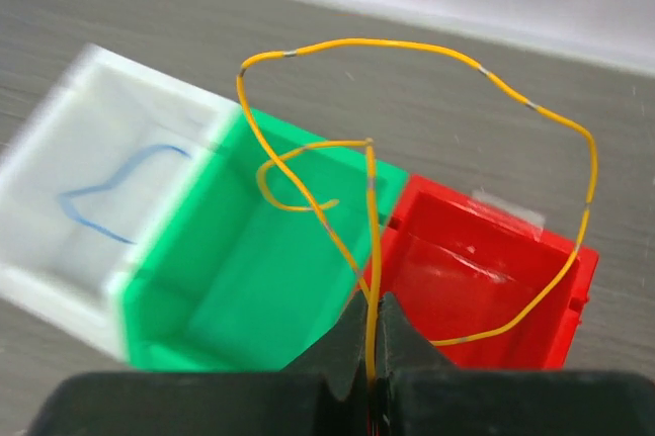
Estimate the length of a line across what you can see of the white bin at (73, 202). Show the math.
Physical span: about 18.4 cm
Edge pixels: (30, 311), (144, 66)
Apparent span = sqrt((144 - 30)^2 + (311 - 66)^2) = 270 px
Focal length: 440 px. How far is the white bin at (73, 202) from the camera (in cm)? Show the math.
Distance from the camera = focal length * physical span / apparent span = 440 * 18.4 / 270 = 30.0 cm
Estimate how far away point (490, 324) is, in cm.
31.4
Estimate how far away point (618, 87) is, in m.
0.373
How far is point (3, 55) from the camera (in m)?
0.401
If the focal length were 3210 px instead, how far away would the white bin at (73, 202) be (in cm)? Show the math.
Distance from the camera = focal length * physical span / apparent span = 3210 * 18.4 / 270 = 218.8 cm
